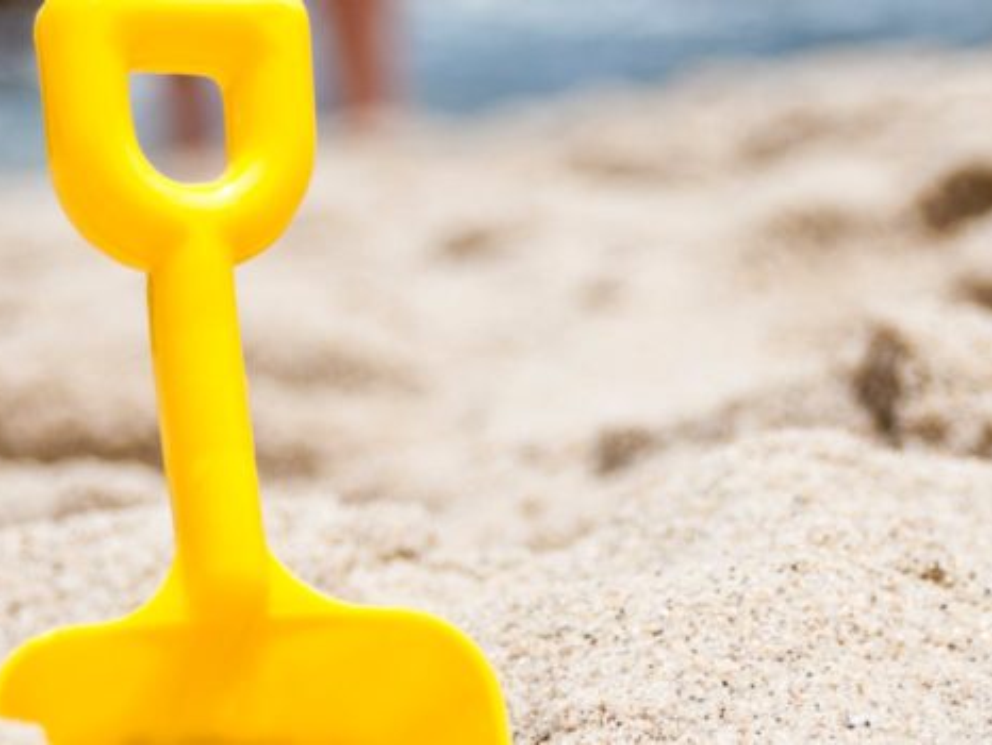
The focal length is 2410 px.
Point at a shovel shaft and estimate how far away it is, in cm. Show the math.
Position in the image: (207, 431)
Opposite edges: (190, 243), (233, 614)
Size in pixels = sqrt((233 - 190)**2 + (614 - 243)**2) = 373 px
Actual size ~ 8.5 cm
Depth = focal length * actual size / size in pixels = 2410 * 8.5 / 373 = 54.9 cm
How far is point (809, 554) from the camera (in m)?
0.595
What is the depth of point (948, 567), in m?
0.600
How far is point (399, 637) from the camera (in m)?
0.555
